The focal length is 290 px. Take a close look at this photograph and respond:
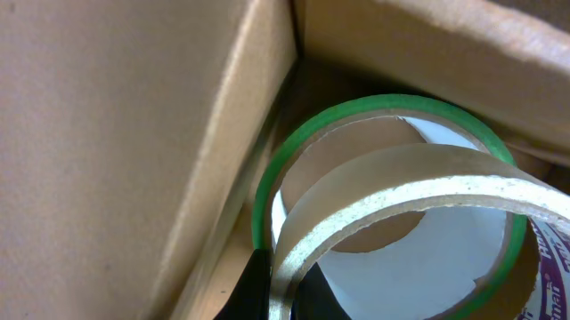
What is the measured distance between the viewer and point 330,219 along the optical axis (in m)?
0.07

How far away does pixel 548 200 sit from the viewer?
2.59 inches

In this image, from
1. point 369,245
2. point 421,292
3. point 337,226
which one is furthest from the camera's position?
point 369,245

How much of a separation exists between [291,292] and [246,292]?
0.60 inches

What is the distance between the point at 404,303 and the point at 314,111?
95 millimetres

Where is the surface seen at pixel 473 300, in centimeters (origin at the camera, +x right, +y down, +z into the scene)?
(7.5, 5.6, 11.5)

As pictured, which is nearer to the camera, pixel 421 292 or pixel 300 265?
pixel 300 265

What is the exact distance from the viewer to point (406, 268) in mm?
135

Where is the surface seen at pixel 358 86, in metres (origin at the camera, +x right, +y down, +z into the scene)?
(0.034, -0.035, 0.136)

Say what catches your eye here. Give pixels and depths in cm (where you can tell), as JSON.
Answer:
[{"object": "cream tape roll", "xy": [419, 188], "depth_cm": 6.5}, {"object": "green tape roll", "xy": [383, 100]}, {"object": "container", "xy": [117, 133]}]

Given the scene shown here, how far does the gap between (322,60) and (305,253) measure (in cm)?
8.8

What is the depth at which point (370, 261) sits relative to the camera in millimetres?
144

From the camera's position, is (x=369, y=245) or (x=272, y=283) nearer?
(x=272, y=283)

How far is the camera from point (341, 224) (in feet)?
0.23

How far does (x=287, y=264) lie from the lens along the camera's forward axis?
0.239ft

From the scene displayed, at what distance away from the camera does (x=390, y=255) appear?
143 mm

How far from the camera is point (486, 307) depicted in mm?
114
